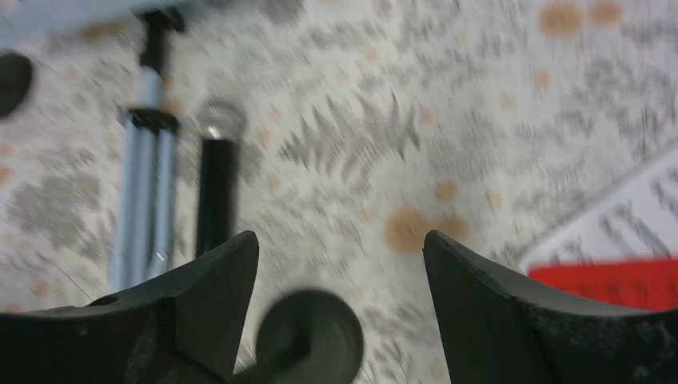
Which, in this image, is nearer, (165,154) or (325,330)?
(325,330)

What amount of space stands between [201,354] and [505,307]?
0.077m

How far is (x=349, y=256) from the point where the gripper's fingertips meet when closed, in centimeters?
20.4

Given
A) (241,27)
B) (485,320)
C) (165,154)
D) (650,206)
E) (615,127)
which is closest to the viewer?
(485,320)

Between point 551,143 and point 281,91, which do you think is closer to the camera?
point 551,143

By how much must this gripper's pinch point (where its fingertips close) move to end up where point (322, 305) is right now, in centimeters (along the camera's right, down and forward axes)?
(-1.8, 8.6, 18.1)

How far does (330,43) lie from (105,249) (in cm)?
36.9

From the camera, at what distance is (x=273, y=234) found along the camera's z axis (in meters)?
0.372

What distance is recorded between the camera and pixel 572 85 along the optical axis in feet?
1.088

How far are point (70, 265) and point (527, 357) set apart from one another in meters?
0.522

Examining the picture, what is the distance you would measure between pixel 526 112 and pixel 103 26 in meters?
0.577

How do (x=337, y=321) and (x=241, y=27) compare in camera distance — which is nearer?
(x=337, y=321)

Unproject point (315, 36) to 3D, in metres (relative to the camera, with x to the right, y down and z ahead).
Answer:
(-0.032, -0.190, 0.410)

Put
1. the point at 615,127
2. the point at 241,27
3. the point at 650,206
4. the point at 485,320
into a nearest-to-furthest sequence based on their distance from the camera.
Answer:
the point at 485,320
the point at 650,206
the point at 615,127
the point at 241,27

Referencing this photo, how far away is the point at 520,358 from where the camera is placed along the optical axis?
2.73 inches

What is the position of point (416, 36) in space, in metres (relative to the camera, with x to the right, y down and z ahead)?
(0.082, -0.176, 0.380)

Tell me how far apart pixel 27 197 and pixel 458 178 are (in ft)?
1.830

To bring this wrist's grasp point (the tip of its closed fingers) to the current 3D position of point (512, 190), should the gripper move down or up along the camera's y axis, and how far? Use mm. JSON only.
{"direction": "up", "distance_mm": 23}

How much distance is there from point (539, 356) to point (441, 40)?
37.4cm

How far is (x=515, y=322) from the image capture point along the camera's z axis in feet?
0.233

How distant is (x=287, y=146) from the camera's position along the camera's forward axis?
39.0cm

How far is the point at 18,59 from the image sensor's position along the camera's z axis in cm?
50.7

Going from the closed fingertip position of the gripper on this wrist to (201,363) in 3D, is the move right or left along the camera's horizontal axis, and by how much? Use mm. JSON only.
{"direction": "left", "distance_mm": 37}

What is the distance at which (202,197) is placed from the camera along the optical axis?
1.191ft

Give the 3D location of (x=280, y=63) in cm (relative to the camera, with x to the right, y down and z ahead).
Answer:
(-7.5, -15.9, 41.4)

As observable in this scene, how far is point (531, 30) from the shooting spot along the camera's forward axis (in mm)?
352

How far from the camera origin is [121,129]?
0.451m
